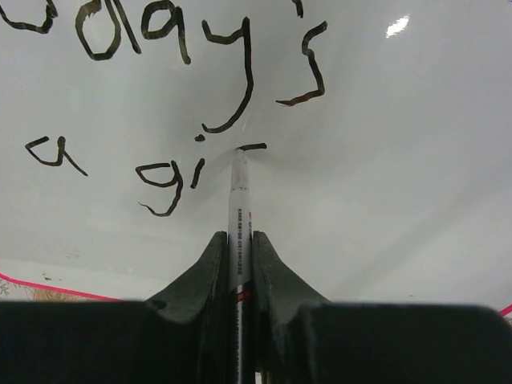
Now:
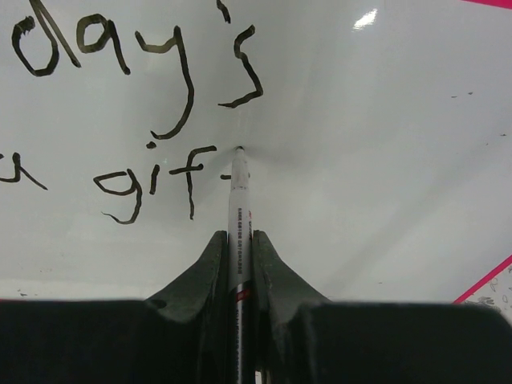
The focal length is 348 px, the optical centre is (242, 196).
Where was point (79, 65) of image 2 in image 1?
[139, 51]
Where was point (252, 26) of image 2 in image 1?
[324, 23]
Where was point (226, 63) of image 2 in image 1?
[291, 58]
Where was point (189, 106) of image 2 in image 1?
[246, 101]
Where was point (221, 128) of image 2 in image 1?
[274, 126]
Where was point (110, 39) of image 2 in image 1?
[175, 27]
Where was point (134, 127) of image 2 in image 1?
[185, 119]
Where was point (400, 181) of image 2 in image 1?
[450, 193]
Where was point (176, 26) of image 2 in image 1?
[246, 17]
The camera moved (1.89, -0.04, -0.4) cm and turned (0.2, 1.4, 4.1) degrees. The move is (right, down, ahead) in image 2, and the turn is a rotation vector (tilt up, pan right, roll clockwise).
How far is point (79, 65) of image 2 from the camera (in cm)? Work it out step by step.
Same point in image 1: (139, 51)
Lens distortion: small
Corrected for the turn = (139, 51) rotated by (-0.2, -1.4, -4.1) degrees = (120, 59)
Disparity in x = 120 - 79 = 41 px
Pixels from centre = 120 - 242 = -122 px
Depth = (focal length * move right - pixels from centre * move ahead) / disparity = (348 * 1.89 - (-122) * (-0.4)) / 41 = (657.72 - 48.8) / 41 = 608.92 / 41 = 14.9 cm
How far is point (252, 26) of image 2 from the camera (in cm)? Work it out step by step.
Same point in image 1: (324, 23)
Lens distortion: small
Corrected for the turn = (324, 23) rotated by (-0.2, -1.4, -4.1) degrees = (303, 20)
Disparity in x = 303 - 252 = 51 px
Pixels from centre = 303 - 242 = 61 px
Depth = (focal length * move right - pixels from centre * move ahead) / disparity = (348 * 1.89 - 61 * (-0.4)) / 51 = (657.72 - (-24.4)) / 51 = 682.12 / 51 = 13.4 cm
